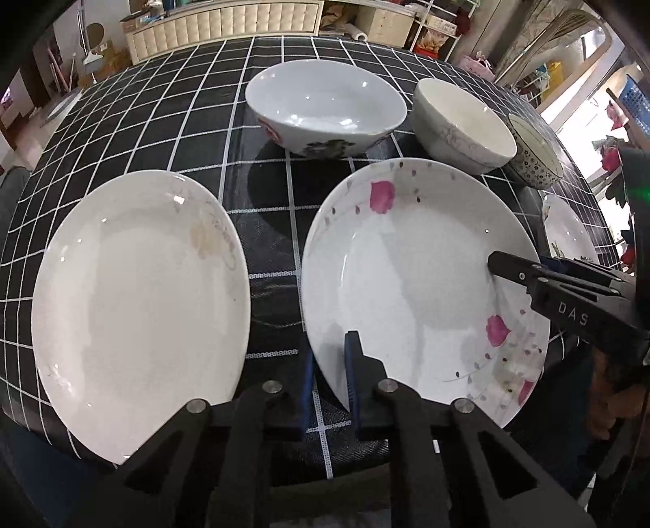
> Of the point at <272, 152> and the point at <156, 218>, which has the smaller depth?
The point at <156, 218>
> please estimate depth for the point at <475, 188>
16.0 centimetres
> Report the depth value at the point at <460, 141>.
15.3 centimetres
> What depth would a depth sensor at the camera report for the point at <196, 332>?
11.9 centimetres
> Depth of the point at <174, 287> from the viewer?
12.7 centimetres
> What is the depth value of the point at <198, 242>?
12.9 centimetres
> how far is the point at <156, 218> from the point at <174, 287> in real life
4.7 centimetres
